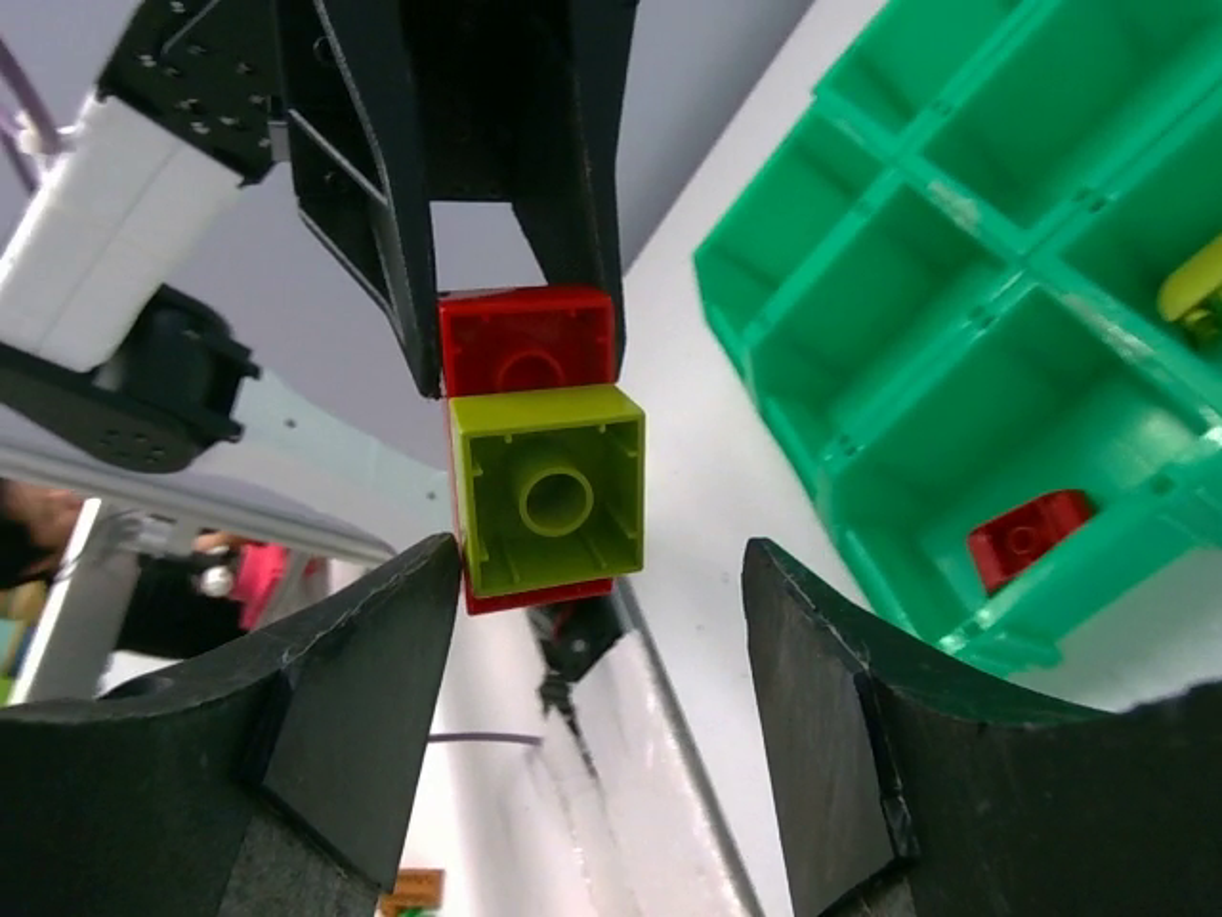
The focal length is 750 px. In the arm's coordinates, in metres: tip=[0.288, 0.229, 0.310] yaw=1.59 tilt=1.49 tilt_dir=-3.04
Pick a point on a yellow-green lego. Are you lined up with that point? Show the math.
Yellow-green lego: pixel (554, 491)
Going straight down, the gripper lands at: (599, 547)
Gap right in the picture ≈ 0.009 m, ignoring height (the point only appears left of the landing spot because of the viewpoint)
Gap up in the picture ≈ 0.002 m
Picture right, in the arm's axes = (cos(yaw), sin(yaw)) = (cos(1.59), sin(1.59)) = (-0.019, 1.000)
Picture up, in the arm's axes = (-sin(yaw), cos(yaw)) = (-1.000, -0.019)
Move = gap right × picture right + gap up × picture up = 0.009 × (-0.019, 1.000) + 0.002 × (-1.000, -0.019) = (-0.002, 0.009) m
New position = tip + move = (0.288, 0.229) + (-0.002, 0.009) = (0.286, 0.238) m
Length of the move = √((-0.002)² + 0.009²) = 0.009 m
Lined up (within 0.02 m)? 0.009 < 0.02, so yes
